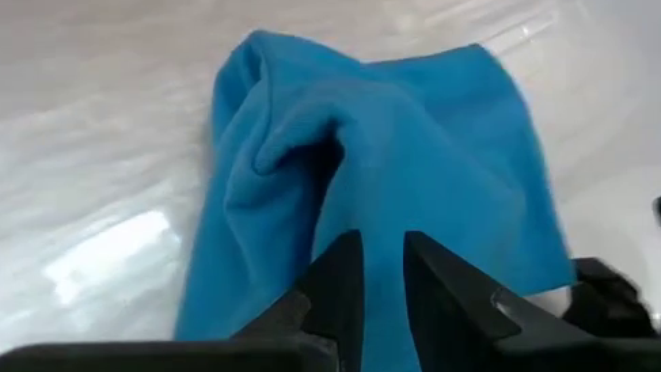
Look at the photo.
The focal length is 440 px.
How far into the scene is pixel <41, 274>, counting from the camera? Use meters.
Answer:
0.166
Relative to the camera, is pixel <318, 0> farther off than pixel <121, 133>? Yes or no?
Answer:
yes
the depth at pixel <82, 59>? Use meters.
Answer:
0.194
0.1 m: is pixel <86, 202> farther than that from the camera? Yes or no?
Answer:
yes
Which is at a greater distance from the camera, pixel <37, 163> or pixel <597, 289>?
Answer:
pixel <597, 289>
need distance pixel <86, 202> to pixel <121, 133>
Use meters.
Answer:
0.033
